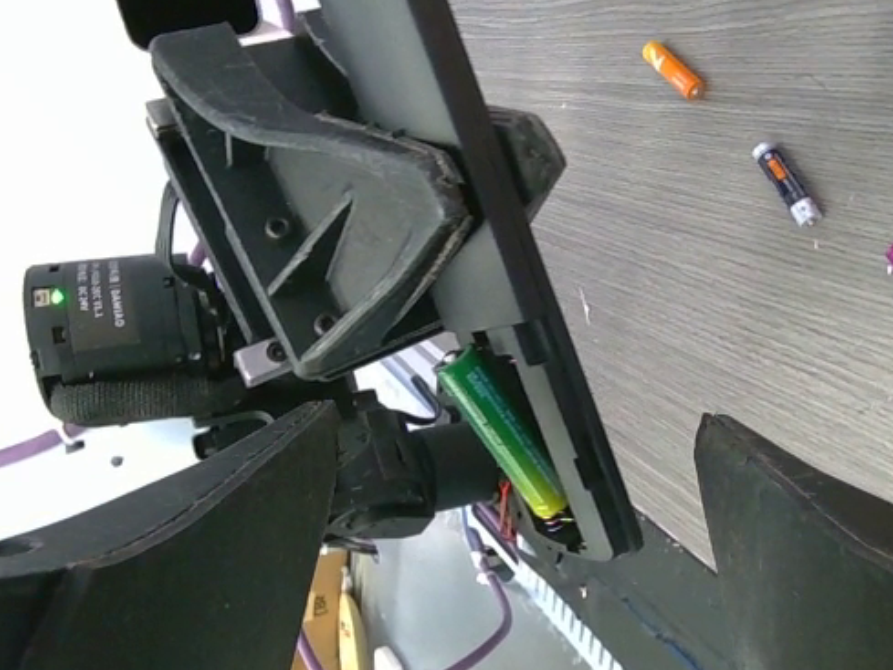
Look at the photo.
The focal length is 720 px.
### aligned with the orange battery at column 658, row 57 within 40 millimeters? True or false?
False

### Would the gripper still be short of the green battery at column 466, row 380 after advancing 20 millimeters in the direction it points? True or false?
False

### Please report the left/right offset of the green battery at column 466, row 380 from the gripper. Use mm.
11 millimeters left

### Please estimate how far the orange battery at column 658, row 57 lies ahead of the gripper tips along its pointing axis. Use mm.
251 millimeters

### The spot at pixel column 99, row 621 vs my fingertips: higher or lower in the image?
Lower

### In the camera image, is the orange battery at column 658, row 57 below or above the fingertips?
Above

